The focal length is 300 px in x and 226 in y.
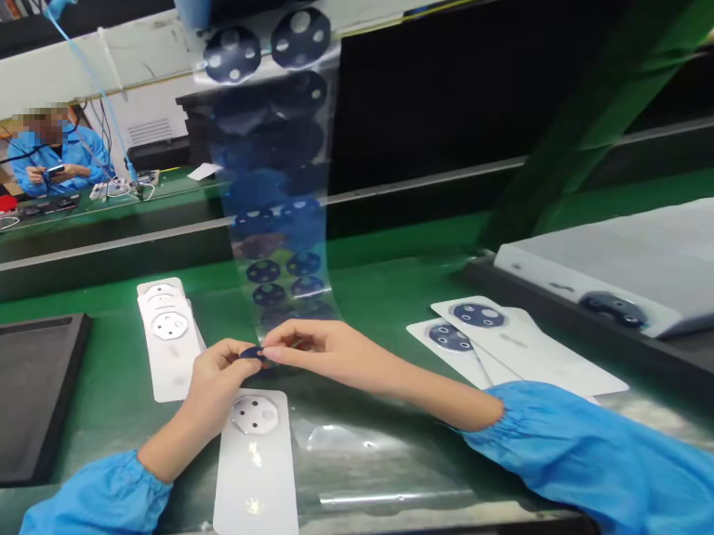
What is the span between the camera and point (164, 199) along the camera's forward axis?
862mm

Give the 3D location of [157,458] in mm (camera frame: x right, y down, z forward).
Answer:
(-155, 230, 216)

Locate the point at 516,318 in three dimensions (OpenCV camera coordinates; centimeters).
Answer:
(17.7, 8.8, 54.1)

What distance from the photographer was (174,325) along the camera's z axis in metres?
0.37

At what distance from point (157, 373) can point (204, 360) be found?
117mm

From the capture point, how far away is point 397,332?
0.50 meters

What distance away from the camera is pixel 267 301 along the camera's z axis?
44.1 centimetres

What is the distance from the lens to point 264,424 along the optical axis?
0.33m

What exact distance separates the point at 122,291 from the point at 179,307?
0.20 meters

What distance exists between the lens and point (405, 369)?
1.043 feet

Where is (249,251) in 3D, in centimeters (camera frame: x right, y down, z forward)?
(-12.7, -3.0, 39.7)

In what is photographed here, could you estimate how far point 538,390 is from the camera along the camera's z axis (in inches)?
14.92

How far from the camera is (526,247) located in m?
0.56

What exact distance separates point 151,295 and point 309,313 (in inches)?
9.68

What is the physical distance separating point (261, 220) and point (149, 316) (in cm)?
24.8

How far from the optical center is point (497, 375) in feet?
1.51
